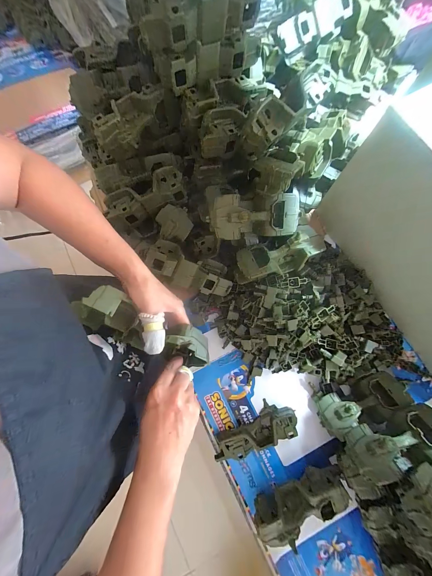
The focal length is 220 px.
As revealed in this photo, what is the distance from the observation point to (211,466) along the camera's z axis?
134.9cm

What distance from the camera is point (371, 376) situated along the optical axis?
1.498ft

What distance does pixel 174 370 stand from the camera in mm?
277

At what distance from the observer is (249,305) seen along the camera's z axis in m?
0.456

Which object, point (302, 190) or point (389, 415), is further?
point (302, 190)

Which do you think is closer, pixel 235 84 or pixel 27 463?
pixel 27 463

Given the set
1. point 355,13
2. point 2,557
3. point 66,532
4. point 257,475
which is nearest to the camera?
point 2,557

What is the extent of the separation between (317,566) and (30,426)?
24.09 inches

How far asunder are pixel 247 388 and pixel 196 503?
123.9 centimetres

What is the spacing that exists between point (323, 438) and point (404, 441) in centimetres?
14.3

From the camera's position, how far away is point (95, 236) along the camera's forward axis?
272mm

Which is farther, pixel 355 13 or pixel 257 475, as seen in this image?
pixel 355 13

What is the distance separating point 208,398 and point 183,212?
41.5 centimetres

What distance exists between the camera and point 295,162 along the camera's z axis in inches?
14.91

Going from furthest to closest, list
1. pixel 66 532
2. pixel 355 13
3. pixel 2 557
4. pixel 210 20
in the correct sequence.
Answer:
pixel 355 13 → pixel 210 20 → pixel 66 532 → pixel 2 557

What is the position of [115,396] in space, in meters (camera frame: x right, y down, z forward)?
(-0.111, 0.119, 0.237)

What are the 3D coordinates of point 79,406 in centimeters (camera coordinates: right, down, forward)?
(-11.4, 9.9, 18.1)

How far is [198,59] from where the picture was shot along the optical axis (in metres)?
0.368

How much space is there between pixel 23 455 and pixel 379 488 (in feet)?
1.805

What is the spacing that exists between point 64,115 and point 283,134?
131.8cm

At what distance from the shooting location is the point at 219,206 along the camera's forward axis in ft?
1.251

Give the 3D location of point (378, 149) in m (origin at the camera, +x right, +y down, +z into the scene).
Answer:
(0.298, -0.255, 0.397)

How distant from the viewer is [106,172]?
0.454 m
